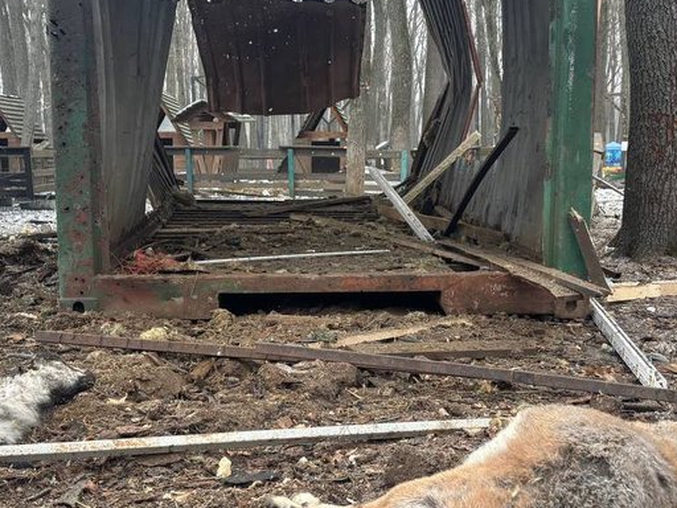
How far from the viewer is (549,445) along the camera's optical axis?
93.3 inches

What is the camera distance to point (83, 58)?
5.07m

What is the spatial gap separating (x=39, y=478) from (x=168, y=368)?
3.62ft

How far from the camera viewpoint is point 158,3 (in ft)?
24.4

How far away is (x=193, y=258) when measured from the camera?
640 centimetres

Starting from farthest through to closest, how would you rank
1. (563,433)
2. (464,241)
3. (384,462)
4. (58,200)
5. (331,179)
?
1. (331,179)
2. (464,241)
3. (58,200)
4. (384,462)
5. (563,433)

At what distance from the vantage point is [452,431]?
324 centimetres

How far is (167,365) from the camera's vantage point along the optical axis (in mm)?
4064

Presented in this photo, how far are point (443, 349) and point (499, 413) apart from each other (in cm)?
85

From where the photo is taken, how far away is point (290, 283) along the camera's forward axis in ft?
17.0

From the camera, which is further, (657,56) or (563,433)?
(657,56)

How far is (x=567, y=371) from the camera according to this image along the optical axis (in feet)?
13.7

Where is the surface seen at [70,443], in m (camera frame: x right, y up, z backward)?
(-0.97, -0.69, -3.09)

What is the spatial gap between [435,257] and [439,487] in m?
4.00

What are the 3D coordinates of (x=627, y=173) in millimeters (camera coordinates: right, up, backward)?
(2834, 783, -8111)

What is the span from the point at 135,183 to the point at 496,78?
25748 mm

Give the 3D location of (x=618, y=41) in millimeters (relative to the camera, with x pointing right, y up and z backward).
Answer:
(14656, 11102, -43401)

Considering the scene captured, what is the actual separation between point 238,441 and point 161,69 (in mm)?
5090

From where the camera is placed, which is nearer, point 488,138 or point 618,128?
point 488,138

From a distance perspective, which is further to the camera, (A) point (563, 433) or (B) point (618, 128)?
(B) point (618, 128)

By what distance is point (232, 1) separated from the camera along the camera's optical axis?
10529mm

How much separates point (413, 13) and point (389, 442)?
47.4 meters

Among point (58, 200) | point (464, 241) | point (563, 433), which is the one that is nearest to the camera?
point (563, 433)
